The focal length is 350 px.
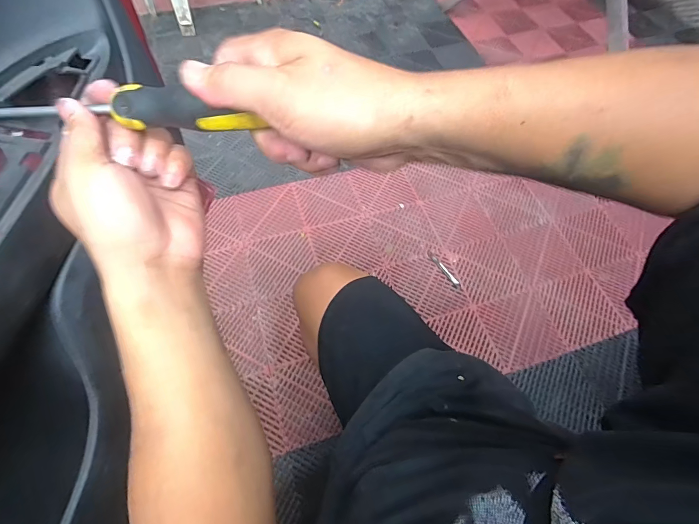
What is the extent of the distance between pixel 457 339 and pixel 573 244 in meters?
0.527

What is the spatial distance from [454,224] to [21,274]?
1099 mm

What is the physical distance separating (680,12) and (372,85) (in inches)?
105.71

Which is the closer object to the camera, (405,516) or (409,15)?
(405,516)

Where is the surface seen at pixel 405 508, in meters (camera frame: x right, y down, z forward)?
(0.054, 0.238, 0.335)

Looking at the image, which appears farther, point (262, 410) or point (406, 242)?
point (406, 242)

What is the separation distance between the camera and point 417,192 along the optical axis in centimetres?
119.5

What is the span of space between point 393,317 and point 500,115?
457 millimetres

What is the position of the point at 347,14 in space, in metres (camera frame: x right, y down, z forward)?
(-0.008, -1.322, 1.859)

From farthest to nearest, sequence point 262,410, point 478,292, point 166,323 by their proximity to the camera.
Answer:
1. point 478,292
2. point 262,410
3. point 166,323

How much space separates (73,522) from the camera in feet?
1.064

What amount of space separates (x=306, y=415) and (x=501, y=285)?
683mm

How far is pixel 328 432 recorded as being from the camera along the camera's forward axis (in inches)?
34.22

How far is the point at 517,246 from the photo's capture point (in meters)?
1.131

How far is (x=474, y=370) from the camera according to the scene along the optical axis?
543 mm

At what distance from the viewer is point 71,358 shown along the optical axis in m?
0.298

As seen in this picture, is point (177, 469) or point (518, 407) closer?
point (177, 469)

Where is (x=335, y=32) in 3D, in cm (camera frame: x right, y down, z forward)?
(-7.1, -118.1, 179.2)

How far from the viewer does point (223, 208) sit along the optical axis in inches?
45.57

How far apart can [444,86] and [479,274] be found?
97.2 cm

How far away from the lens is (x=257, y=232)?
3.654 feet

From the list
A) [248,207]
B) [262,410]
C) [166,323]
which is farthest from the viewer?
[248,207]

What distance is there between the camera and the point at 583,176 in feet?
0.698
